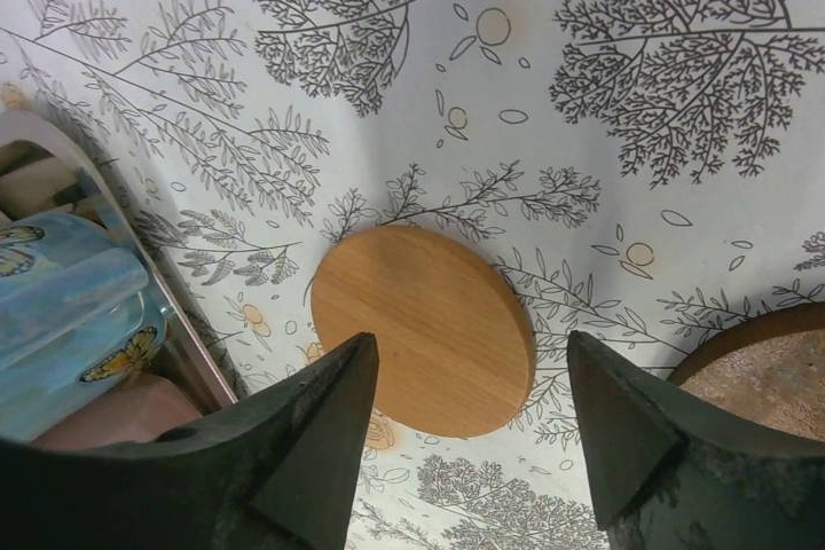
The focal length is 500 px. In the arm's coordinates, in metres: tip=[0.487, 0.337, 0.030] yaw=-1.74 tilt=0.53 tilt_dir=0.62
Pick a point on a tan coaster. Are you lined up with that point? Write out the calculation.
Tan coaster: at (403, 287)
Where the gripper would land: (490, 314)
Offset right in the picture ≈ -0.031 m
Offset up in the picture ≈ 0.004 m
Picture right, in the arm's axes = (cos(yaw), sin(yaw)) = (cos(-1.74), sin(-1.74)) = (-0.168, -0.986)
Picture up, in the arm's axes = (-sin(yaw), cos(yaw)) = (0.986, -0.168)
Move = offset right × picture right + offset up × picture up = -0.031 × (-0.168, -0.986) + 0.004 × (0.986, -0.168) = (0.009, 0.030) m
New position = tip + move = (0.487, 0.337) + (0.009, 0.030) = (0.496, 0.367) m
Length of the move = √(0.009² + 0.030²) = 0.031 m
Lined up (within 0.02 m)? 0.031 ≥ 0.02, so no
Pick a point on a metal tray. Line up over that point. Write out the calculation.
Metal tray: at (22, 138)
Where the gripper would land: (490, 314)
Offset right in the picture ≈ -0.208 m
Offset up in the picture ≈ 0.042 m
Picture right, in the arm's axes = (cos(yaw), sin(yaw)) = (cos(-1.74), sin(-1.74)) = (-0.168, -0.986)
Picture up, in the arm's axes = (-sin(yaw), cos(yaw)) = (0.986, -0.168)
Move = offset right × picture right + offset up × picture up = -0.208 × (-0.168, -0.986) + 0.042 × (0.986, -0.168) = (0.076, 0.198) m
New position = tip + move = (0.487, 0.337) + (0.076, 0.198) = (0.563, 0.535) m
Length of the move = √(0.076² + 0.198²) = 0.212 m
Lined up before the move (within 0.02 m)? 0.212 ≥ 0.02, so no
